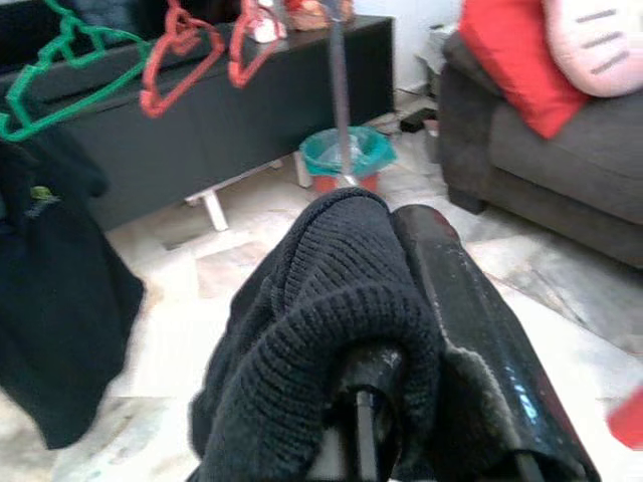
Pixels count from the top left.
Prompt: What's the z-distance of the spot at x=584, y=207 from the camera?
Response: Roughly 39.6 in.

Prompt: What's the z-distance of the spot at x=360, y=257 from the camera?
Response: Roughly 2.5 in.

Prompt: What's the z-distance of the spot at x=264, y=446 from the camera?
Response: Roughly 2.7 in.

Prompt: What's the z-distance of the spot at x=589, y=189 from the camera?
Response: Roughly 37.4 in.

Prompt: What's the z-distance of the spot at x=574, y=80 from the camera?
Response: Roughly 34.9 in.

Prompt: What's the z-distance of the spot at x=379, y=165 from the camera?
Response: Roughly 47.9 in.

